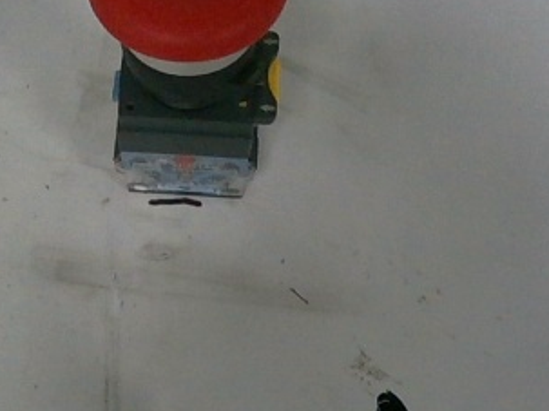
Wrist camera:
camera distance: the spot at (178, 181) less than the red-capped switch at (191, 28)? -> No.
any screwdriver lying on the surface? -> No, none in view.
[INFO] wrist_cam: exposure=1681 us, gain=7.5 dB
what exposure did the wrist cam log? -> The logged exposure was 1681 us.
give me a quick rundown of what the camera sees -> A push-button switch with a round red cap and a dark body sits at the top left, cut off by the upper edge. The pale surface under it has smudges, specks and a couple of short dark marks. A small black tip pokes in at the bottom edge, right of center.
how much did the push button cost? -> Can't tell from a photo.
